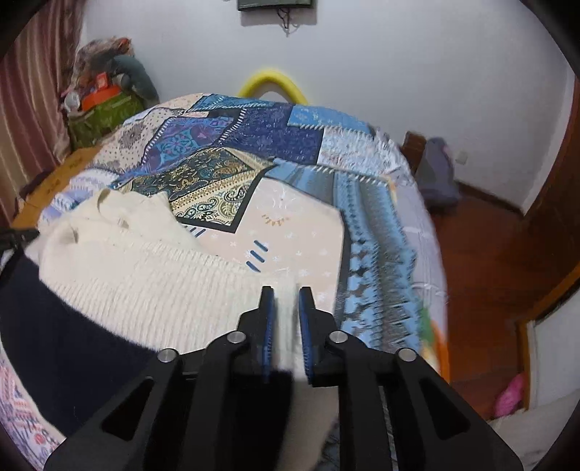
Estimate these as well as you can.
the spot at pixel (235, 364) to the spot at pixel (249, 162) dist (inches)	9.8
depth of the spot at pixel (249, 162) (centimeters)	27.0
